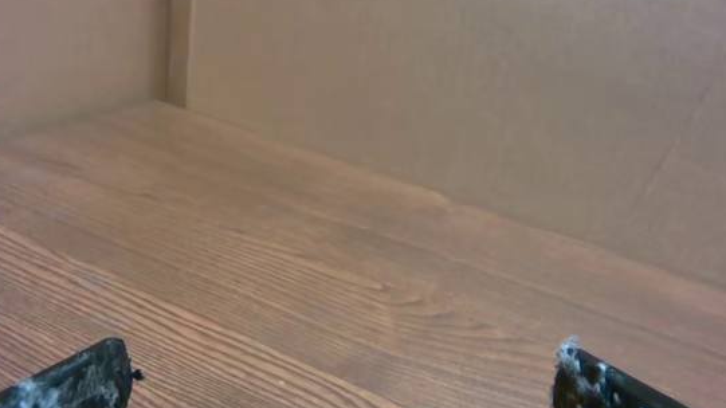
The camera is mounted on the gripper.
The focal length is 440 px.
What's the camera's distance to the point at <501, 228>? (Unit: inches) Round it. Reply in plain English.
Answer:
As far as I can tell, the point at <501, 228> is 22 inches from the camera.
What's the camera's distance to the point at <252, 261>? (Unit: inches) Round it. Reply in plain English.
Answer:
As far as I can tell, the point at <252, 261> is 16 inches from the camera.
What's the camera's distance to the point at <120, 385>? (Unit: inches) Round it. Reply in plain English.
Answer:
As far as I can tell, the point at <120, 385> is 3 inches from the camera.
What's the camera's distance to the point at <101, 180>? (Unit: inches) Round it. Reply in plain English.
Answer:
As far as I can tell, the point at <101, 180> is 18 inches from the camera.
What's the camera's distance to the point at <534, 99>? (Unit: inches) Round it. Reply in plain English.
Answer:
As far as I can tell, the point at <534, 99> is 21 inches from the camera.
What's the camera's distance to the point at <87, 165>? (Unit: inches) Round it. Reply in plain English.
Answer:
As far as I can tell, the point at <87, 165> is 19 inches from the camera.
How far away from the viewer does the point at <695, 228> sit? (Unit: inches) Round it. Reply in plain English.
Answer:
The point at <695, 228> is at a depth of 22 inches.
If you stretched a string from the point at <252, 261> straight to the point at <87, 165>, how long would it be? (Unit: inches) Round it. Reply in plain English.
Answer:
The vector from the point at <252, 261> to the point at <87, 165> has a length of 10 inches.
